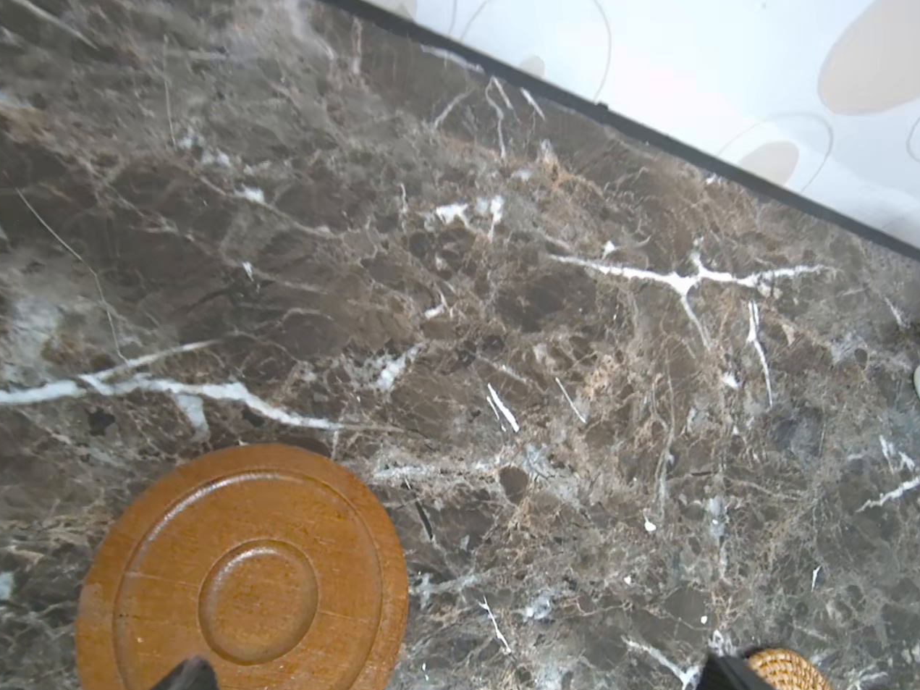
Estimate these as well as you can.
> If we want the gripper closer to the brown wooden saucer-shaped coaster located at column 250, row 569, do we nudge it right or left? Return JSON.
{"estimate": "left"}
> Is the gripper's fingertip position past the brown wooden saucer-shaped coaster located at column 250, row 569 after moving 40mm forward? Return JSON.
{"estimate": false}
